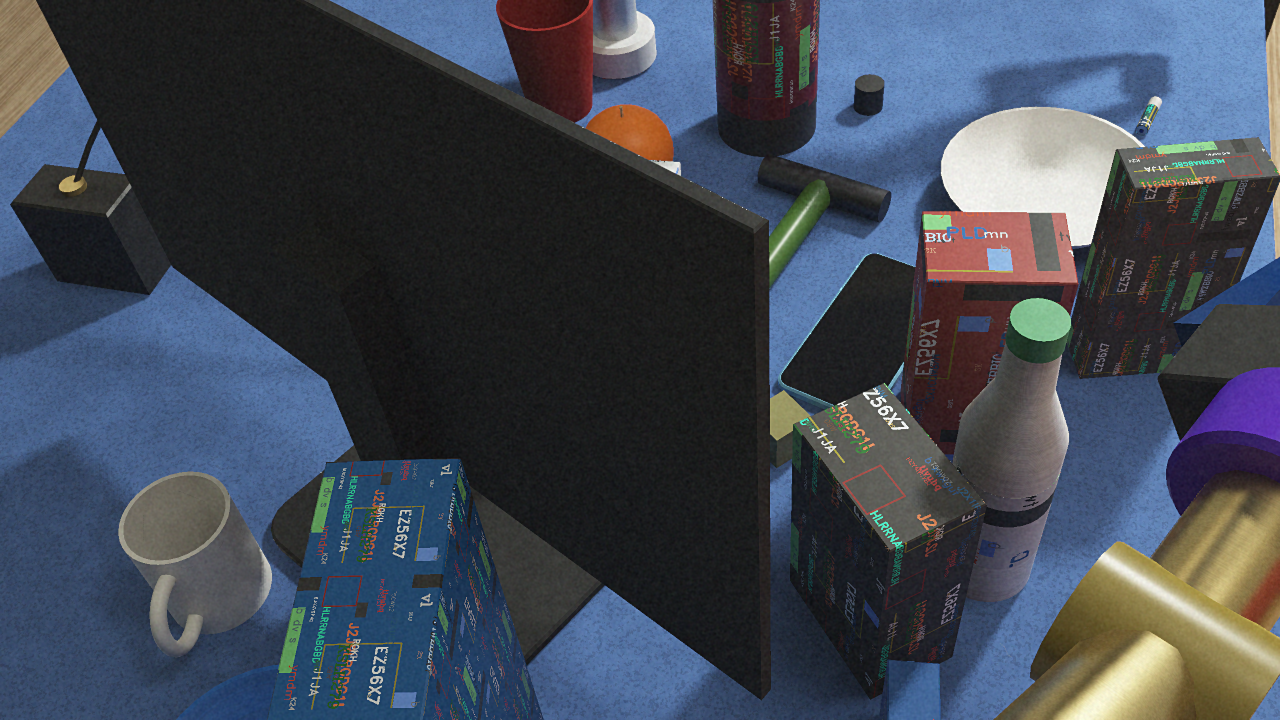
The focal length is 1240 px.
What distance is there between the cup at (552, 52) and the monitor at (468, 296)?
54.4cm
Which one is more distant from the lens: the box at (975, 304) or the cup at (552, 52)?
The cup
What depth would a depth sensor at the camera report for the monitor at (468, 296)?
57.7cm
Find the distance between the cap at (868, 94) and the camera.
109.5cm
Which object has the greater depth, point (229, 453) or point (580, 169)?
Point (229, 453)
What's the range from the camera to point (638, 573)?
65.0cm
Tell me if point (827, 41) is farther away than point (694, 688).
Yes
